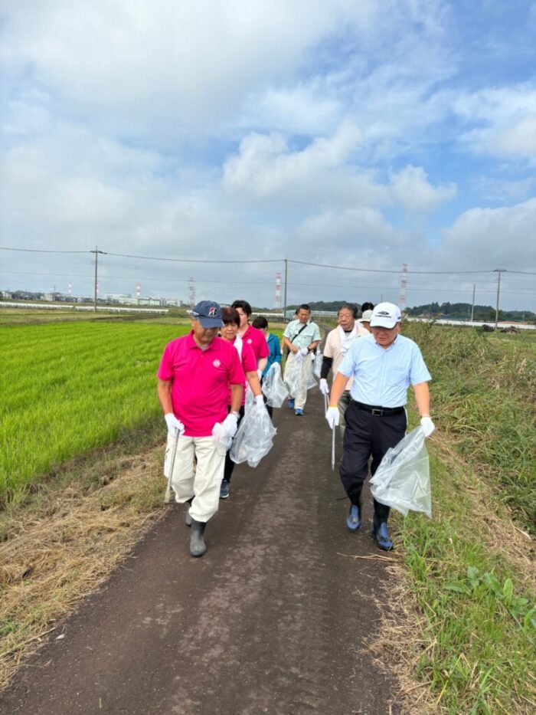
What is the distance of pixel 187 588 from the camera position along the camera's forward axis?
2.84 m

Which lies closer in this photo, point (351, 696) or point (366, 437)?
point (351, 696)

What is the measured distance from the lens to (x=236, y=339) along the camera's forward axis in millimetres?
4645

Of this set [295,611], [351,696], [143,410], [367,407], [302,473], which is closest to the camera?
[351,696]

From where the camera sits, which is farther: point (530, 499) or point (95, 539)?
point (530, 499)

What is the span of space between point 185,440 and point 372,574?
5.41 ft

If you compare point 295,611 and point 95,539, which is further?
point 95,539

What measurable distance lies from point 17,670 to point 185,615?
0.86 meters

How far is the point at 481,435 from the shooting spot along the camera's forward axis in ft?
23.3

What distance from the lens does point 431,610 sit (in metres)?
2.58

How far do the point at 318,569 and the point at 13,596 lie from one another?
1.98m

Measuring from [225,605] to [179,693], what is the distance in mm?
651

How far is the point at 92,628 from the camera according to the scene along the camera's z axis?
2.45 meters

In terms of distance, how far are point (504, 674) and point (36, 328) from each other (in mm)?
24257

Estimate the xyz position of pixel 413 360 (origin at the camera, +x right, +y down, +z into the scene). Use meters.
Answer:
(1.10, 0.02, 3.29)

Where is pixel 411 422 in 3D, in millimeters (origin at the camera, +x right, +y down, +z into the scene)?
(2446, 1109, 7414)

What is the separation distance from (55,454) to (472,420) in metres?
6.51

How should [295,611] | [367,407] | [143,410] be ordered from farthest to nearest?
[143,410], [367,407], [295,611]

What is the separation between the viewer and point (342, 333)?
18.1 ft

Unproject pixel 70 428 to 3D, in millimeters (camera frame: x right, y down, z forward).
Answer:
(-2513, 908, 5547)

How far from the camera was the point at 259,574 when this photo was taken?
300 centimetres

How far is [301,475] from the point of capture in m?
4.98

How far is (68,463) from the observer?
504 centimetres
